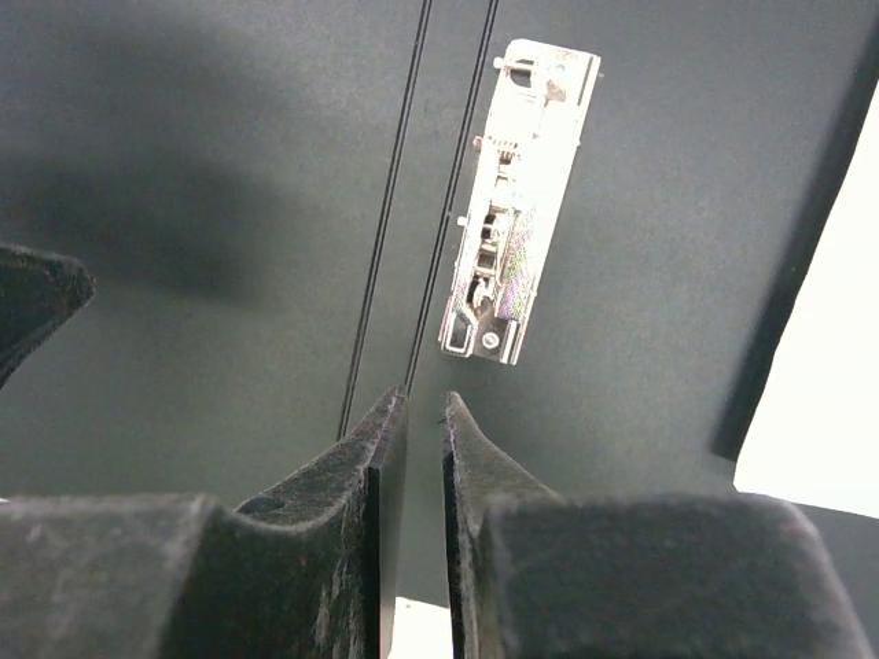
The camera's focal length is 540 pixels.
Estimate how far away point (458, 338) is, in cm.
17.8
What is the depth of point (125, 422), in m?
0.201
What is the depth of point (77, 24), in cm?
17.0
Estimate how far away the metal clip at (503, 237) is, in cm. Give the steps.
Real span: about 9.7 cm
Edges: (475, 354), (551, 45)
Span in pixels = sqrt((551 - 475)^2 + (354 - 45)^2) = 318 px
Depth = focal length * real span / span in pixels = 540 * 9.7 / 318 = 16.5 cm
